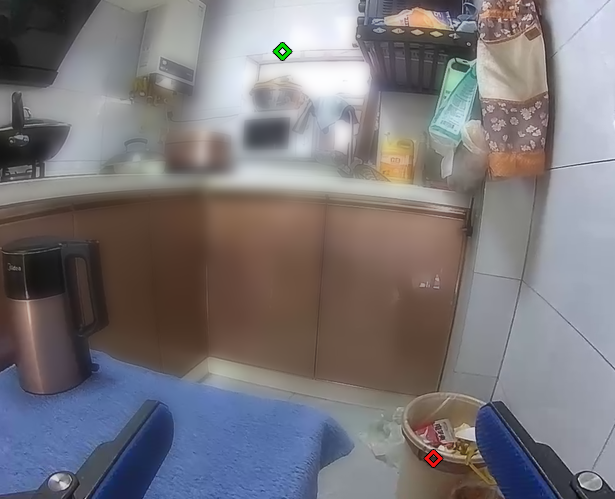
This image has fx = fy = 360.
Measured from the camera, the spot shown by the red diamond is 0.646 m away.
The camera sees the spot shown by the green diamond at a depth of 1.680 m.
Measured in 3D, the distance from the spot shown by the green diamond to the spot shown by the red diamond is 1.845 m.
